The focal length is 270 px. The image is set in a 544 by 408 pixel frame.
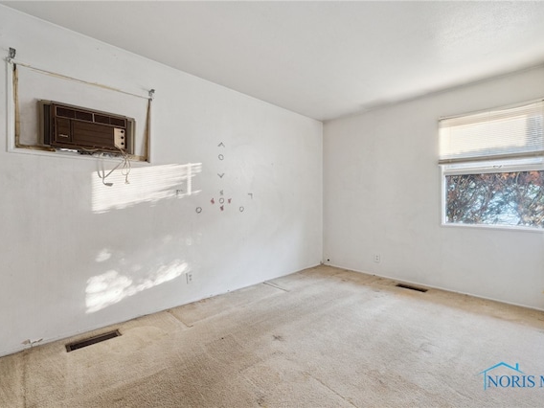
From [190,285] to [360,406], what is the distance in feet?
7.16

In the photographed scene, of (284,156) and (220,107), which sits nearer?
(220,107)

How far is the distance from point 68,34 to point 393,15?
108 inches

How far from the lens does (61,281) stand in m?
2.36

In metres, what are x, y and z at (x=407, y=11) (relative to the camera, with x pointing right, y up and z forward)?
(1.04, 1.48, 2.05)

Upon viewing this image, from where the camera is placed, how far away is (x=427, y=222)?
3663 mm

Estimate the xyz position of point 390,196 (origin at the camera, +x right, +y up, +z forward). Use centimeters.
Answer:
(179, 11, 404)

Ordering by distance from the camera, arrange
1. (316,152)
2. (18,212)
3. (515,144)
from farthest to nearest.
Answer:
(316,152) → (515,144) → (18,212)

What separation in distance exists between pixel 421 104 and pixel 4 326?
16.4 feet

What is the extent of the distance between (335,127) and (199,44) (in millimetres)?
2836

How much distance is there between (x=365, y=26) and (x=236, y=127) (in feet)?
6.38

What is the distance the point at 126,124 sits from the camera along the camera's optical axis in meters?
2.68

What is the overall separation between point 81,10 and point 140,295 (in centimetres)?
253

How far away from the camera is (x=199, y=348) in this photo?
2206 millimetres

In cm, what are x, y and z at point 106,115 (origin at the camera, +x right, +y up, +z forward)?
(-153, 82, 255)

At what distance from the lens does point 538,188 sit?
9.40 feet

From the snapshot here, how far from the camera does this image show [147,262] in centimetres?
285

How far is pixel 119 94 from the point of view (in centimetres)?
268

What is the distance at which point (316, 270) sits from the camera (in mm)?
4552

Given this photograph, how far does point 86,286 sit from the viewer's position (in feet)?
8.14

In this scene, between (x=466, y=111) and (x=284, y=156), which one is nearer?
(x=466, y=111)

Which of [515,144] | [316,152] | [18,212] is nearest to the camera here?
[18,212]

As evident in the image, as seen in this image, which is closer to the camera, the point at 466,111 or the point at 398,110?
the point at 466,111
